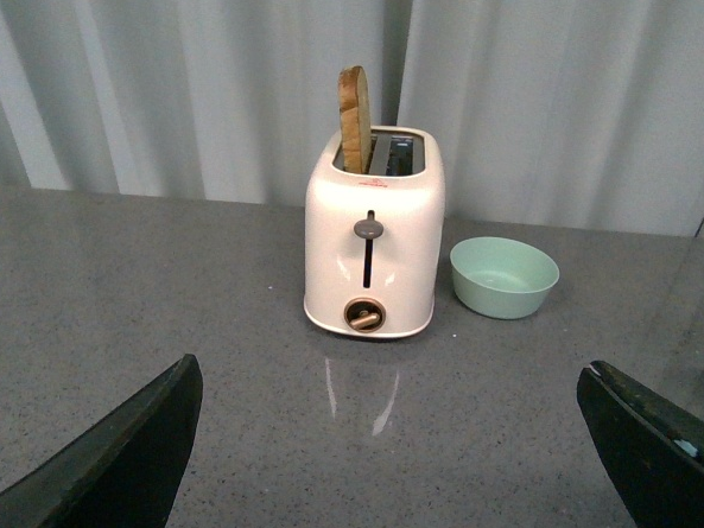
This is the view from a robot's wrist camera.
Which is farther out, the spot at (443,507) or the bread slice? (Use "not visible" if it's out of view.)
The bread slice
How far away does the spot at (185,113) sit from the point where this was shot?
72.1 centimetres
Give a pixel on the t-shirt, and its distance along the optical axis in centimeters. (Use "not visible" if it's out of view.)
not visible
